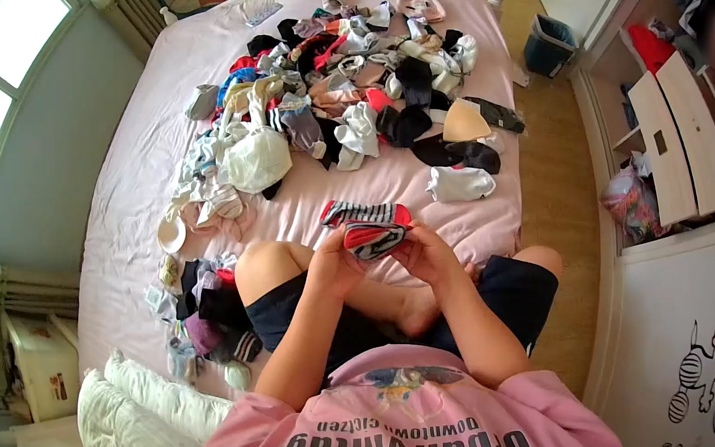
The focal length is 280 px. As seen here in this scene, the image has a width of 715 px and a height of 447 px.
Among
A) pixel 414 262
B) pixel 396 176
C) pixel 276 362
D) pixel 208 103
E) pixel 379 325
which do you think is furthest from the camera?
pixel 208 103

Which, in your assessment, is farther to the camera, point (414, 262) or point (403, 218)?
point (403, 218)

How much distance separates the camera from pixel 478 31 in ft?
2.326

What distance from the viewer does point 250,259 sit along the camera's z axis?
20.32 inches

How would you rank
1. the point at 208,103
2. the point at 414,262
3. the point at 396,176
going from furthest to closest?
the point at 208,103 → the point at 396,176 → the point at 414,262

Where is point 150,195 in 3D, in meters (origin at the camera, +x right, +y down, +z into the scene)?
(-0.661, -0.094, 0.726)

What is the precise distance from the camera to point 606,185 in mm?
837

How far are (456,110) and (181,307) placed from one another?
843 millimetres

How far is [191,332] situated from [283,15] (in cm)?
104.8

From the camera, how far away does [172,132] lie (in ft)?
2.531

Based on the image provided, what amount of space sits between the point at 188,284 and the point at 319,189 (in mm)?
427

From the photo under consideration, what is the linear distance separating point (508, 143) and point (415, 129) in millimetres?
253

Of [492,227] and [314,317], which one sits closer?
[314,317]

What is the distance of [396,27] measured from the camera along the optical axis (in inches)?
29.78

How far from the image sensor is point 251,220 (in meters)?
0.674

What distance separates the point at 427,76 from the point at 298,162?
0.398 metres

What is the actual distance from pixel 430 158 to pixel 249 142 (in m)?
0.432

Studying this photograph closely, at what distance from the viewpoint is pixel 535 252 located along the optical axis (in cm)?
56.6

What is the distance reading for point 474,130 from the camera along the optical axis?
0.618 metres

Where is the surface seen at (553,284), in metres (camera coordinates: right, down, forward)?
(0.429, 0.130, 0.504)

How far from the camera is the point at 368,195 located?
643mm

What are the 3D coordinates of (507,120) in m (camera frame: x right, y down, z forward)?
(0.400, -0.278, 0.649)
